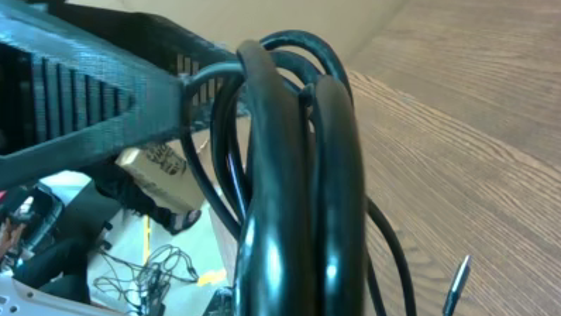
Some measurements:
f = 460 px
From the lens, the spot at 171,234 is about 314.1 cm away.
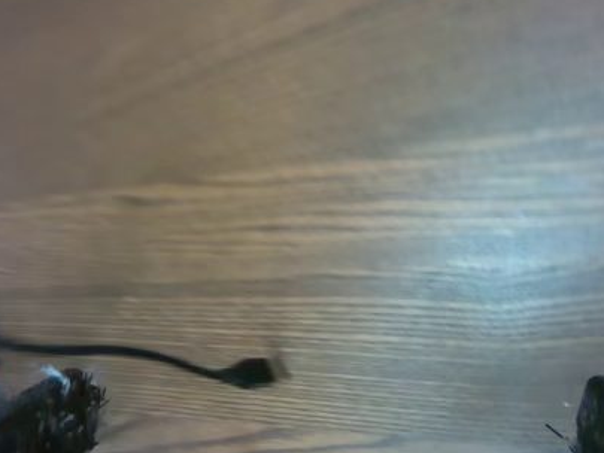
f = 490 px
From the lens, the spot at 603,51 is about 23.8 cm away.
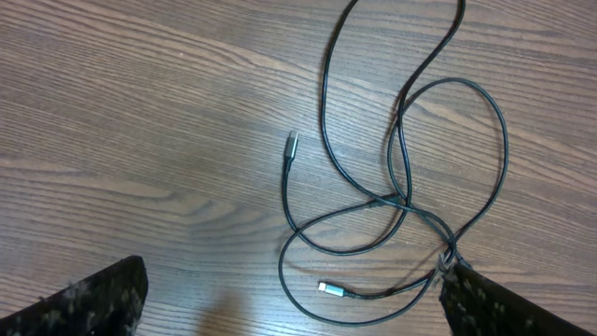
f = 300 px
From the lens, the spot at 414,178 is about 34.4 cm away.
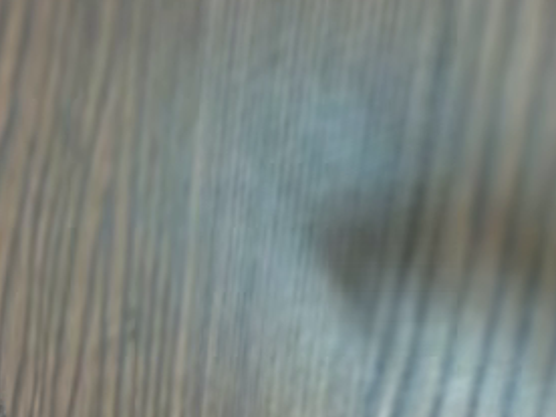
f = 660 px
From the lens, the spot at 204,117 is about 20.0 cm away.
